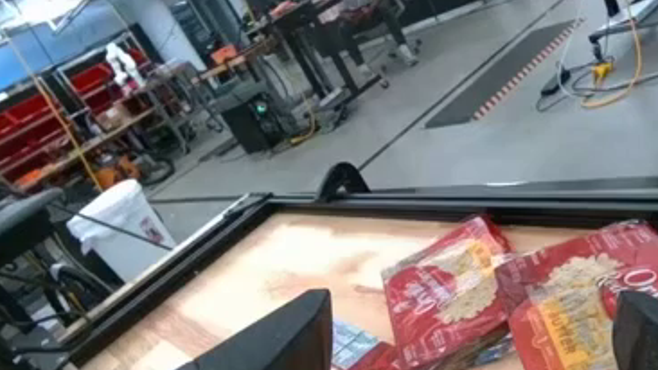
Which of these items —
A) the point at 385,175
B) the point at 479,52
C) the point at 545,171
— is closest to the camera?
the point at 545,171

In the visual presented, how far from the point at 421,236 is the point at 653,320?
1.612 feet

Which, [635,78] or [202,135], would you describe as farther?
[202,135]

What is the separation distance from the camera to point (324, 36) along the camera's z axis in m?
4.611

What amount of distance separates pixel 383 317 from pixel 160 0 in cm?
484.7

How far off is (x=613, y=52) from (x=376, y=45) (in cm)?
253.7

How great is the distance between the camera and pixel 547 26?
412.2 centimetres

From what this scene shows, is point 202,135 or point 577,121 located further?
point 202,135

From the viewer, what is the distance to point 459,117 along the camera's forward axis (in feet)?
10.953

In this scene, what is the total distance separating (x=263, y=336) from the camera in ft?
0.274

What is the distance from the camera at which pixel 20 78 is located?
4.604 metres

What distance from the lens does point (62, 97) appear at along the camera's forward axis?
4.617 meters

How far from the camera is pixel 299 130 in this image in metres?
4.680

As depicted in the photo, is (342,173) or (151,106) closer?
(342,173)

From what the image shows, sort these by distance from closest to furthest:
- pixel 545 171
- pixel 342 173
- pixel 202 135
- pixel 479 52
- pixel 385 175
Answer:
pixel 342 173
pixel 545 171
pixel 385 175
pixel 479 52
pixel 202 135

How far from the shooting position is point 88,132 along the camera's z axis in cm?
469.4

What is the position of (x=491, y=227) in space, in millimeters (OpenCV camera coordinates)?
(133, 34, 458)

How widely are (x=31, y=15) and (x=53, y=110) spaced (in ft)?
2.488

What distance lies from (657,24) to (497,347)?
11.167 ft

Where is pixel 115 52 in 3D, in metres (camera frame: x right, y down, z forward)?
(-1.571, -0.988, 4.703)

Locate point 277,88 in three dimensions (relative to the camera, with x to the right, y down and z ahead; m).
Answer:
(-0.387, -0.768, 4.805)

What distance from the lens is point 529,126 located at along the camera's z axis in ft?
9.416

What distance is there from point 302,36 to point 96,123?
1687 millimetres
